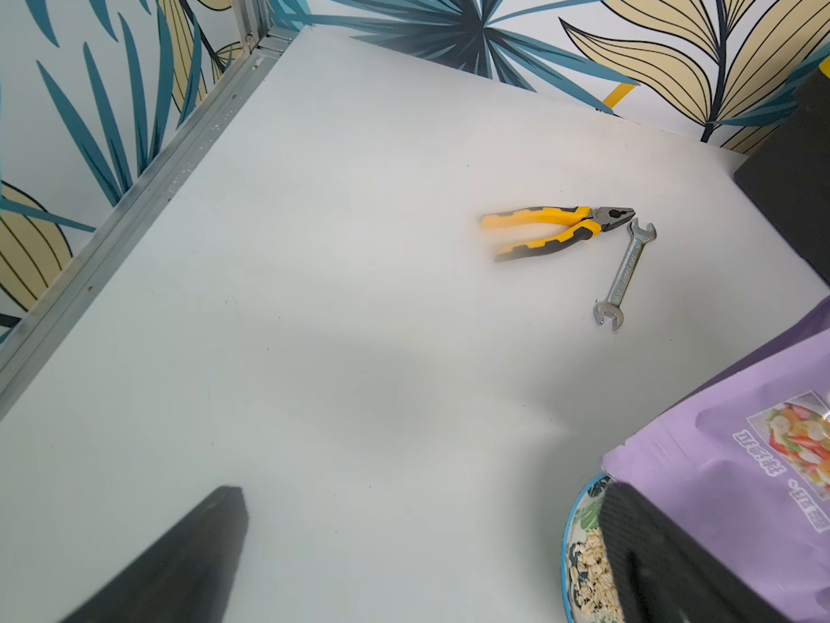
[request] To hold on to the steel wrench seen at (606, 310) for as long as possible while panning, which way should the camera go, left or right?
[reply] right
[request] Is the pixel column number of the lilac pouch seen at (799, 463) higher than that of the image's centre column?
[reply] yes
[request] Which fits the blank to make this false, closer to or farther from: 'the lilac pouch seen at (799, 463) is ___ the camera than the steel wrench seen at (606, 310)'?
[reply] farther from
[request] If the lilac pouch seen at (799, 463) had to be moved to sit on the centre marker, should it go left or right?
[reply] left
